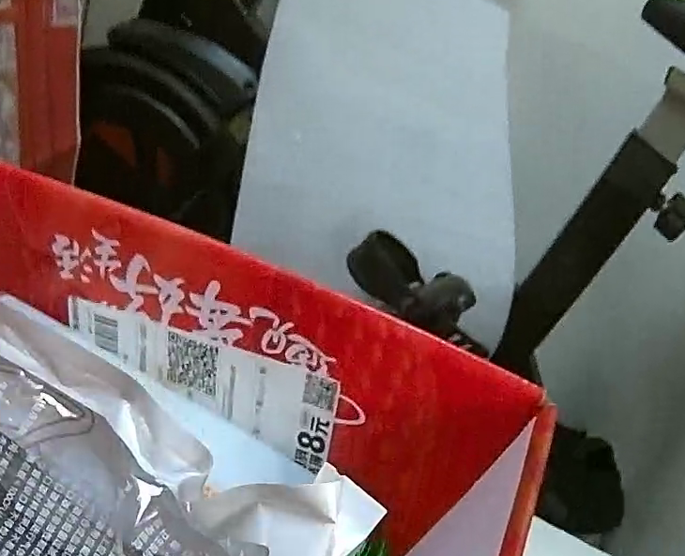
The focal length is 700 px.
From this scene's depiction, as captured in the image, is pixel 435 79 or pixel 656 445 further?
pixel 656 445

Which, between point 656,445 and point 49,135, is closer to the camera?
point 49,135

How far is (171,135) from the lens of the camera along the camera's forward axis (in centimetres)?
88.9

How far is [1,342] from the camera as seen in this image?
0.166 meters

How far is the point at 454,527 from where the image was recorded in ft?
0.772

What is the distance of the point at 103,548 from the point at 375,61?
29.54 inches

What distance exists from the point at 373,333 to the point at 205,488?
0.378ft

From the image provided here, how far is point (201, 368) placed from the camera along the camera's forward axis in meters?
0.282

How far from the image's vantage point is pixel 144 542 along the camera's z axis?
14.1 cm

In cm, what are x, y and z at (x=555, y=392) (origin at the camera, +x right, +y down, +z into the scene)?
(36.3, 17.7, 114.0)

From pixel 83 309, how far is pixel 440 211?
576 mm

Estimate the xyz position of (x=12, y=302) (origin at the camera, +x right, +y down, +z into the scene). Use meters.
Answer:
(-0.148, 0.007, 0.294)

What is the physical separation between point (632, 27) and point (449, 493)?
2.829ft

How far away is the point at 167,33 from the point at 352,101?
0.853 ft

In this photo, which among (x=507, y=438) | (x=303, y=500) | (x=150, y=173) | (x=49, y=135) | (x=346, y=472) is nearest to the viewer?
(x=303, y=500)

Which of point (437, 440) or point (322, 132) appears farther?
point (322, 132)

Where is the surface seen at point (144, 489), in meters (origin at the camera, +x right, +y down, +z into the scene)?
(-0.044, 0.047, 0.148)

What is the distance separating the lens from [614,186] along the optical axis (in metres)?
0.722

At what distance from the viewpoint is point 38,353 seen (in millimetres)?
164

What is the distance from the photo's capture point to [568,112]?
0.960 metres

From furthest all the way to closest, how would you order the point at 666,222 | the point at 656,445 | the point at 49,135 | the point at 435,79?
the point at 656,445 → the point at 435,79 → the point at 49,135 → the point at 666,222

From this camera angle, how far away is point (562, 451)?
3.503 feet

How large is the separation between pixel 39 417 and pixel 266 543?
0.068 meters
